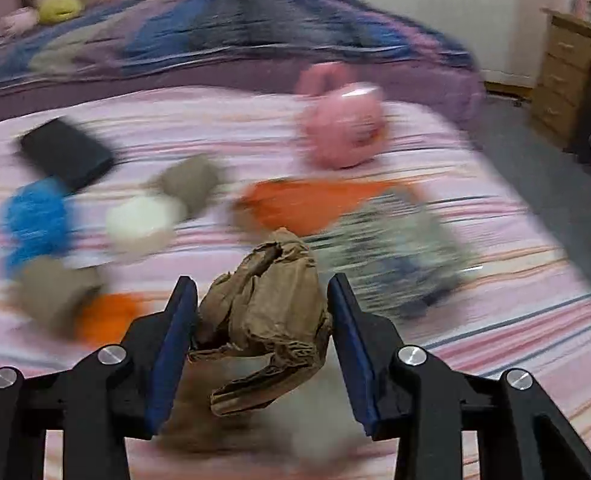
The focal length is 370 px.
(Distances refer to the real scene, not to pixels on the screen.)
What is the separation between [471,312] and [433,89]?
2.700 feet

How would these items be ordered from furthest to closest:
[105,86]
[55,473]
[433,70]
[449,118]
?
[449,118]
[433,70]
[105,86]
[55,473]

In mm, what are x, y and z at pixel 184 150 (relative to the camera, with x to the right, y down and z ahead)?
(-114, -91, 366)

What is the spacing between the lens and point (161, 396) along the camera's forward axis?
2.91 inches

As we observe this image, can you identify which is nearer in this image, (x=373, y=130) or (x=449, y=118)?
(x=373, y=130)

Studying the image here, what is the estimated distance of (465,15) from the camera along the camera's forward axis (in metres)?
1.967

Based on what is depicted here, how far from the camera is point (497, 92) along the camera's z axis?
7.581ft

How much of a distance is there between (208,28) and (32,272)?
35.27 inches

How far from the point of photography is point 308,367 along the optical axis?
0.337 feet

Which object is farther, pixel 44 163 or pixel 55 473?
pixel 44 163

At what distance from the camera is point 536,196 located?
1297 mm

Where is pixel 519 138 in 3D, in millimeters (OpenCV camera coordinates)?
(1248, -509, 1731)

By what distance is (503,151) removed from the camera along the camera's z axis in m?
1.585

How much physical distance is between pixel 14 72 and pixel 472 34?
8.460 ft

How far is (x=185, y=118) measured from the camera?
1.347 feet

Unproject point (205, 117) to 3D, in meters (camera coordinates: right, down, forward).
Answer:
(-0.105, -0.143, 0.413)

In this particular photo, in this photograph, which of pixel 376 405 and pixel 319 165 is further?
pixel 319 165

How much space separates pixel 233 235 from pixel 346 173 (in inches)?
5.36

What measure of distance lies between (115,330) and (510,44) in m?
2.894

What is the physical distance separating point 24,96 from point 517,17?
2878 millimetres

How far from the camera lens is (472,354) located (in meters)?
0.204

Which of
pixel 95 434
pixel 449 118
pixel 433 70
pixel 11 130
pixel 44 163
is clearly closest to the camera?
pixel 95 434

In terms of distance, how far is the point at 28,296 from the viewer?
0.591ft
